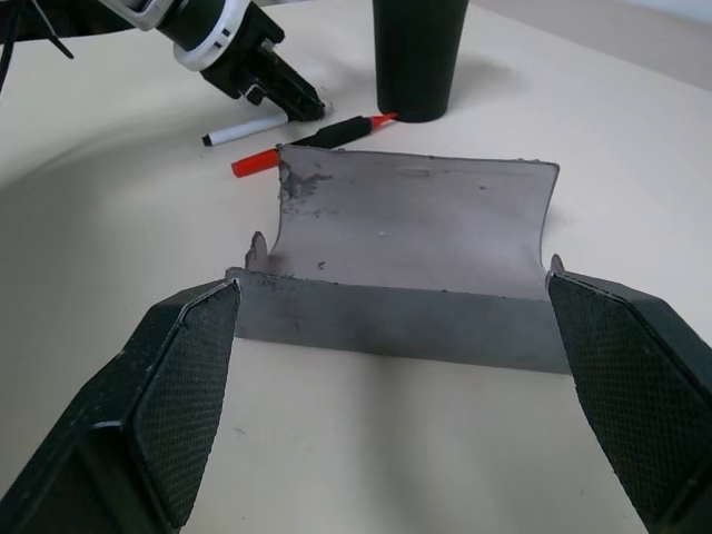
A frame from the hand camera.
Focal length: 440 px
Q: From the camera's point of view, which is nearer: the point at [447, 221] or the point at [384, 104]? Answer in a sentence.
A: The point at [447, 221] is nearer.
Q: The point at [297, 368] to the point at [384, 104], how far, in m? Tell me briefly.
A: Looks like 0.249m.
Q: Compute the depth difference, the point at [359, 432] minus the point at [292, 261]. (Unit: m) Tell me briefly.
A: Just about -0.067m.
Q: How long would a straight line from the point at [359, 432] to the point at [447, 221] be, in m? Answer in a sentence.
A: My estimate is 0.137m.
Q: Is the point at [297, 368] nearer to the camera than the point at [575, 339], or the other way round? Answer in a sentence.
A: The closer one is the point at [575, 339].
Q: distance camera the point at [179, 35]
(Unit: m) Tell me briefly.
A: 0.282m from the camera.
